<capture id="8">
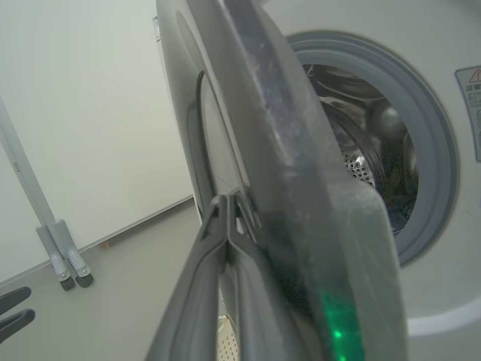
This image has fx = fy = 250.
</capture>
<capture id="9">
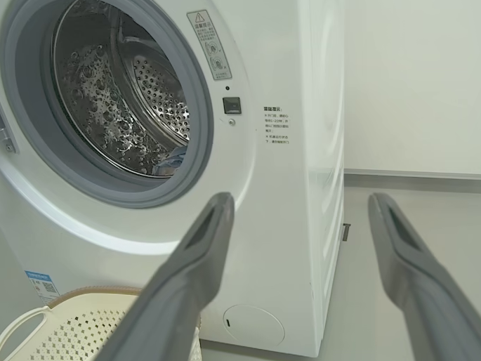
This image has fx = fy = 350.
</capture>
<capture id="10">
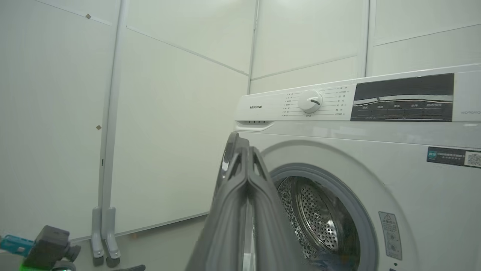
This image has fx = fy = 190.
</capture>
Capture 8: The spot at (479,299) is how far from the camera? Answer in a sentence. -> Looking through the camera, the spot at (479,299) is about 0.254 m away.
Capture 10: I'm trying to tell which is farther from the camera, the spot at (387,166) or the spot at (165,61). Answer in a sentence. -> Given the spot at (387,166) and the spot at (165,61), the farther one from the lens is the spot at (165,61).
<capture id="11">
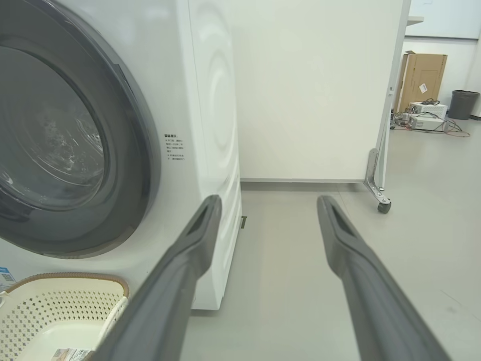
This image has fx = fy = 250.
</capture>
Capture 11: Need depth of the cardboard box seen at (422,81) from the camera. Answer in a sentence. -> The range from the camera to the cardboard box seen at (422,81) is 2.885 m.
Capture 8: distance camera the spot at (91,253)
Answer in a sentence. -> The range from the camera to the spot at (91,253) is 1.171 m.
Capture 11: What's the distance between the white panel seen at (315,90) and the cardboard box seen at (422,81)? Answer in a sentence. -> The segment joining the white panel seen at (315,90) and the cardboard box seen at (422,81) has a length of 2.848 m.
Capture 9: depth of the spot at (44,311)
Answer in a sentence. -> Relative to the camera, the spot at (44,311) sits at a depth of 0.624 m.
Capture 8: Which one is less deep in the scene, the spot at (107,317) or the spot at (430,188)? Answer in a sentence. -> Comparing the spot at (107,317) and the spot at (430,188), the smaller distance from the camera belongs to the spot at (430,188).
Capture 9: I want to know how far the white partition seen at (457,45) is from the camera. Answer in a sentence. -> From the look of it, the white partition seen at (457,45) is 0.857 m from the camera.
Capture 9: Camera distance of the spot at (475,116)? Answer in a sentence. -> The distance between the lens and the spot at (475,116) is 0.910 m.
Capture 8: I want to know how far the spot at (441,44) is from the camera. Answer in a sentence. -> From the lens, the spot at (441,44) is about 0.223 m away.
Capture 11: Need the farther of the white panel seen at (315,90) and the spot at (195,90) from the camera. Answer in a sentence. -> Of the white panel seen at (315,90) and the spot at (195,90), the one with the larger depth is the white panel seen at (315,90).
